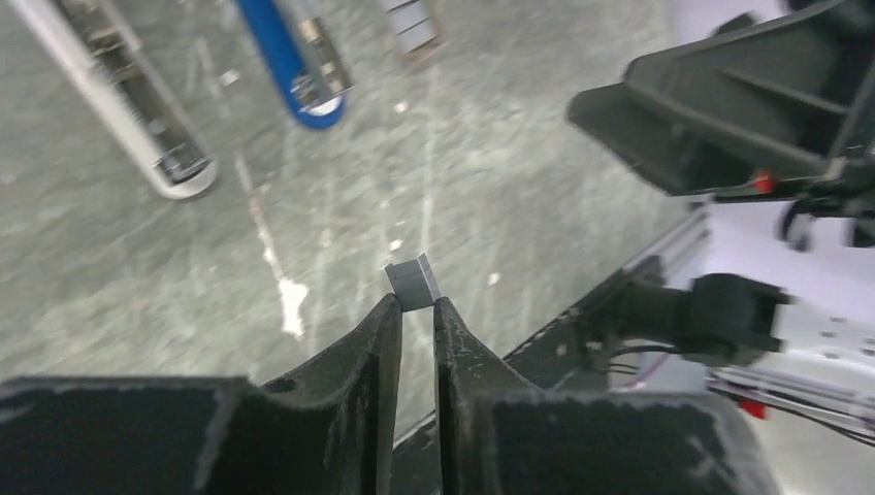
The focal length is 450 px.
1. How wide must the gripper open to fit around the small grey staple block located at (x=411, y=277)? I need it in cm. Tell me briefly.
The real width of the small grey staple block located at (x=411, y=277) is roughly 1.3 centimetres.
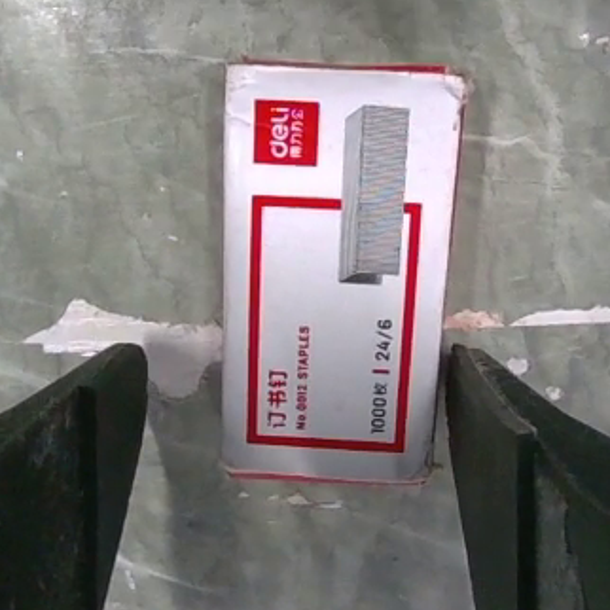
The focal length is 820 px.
2. How wide must the gripper open to fit around the box located at (x=341, y=133)? I need it in cm. Tell me briefly.
The real width of the box located at (x=341, y=133) is roughly 3.7 centimetres.
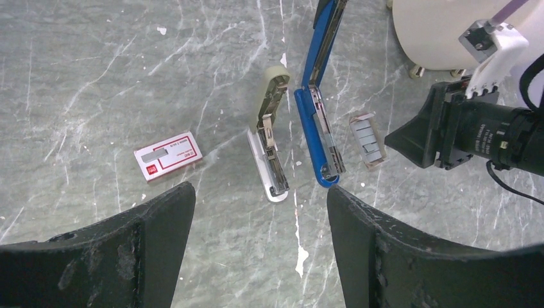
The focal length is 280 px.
3. How wide must the gripper open to fit around the small red-and-white box located at (x=172, y=153)? I need it in cm. Tell me briefly.
The real width of the small red-and-white box located at (x=172, y=153) is roughly 3.5 centimetres.
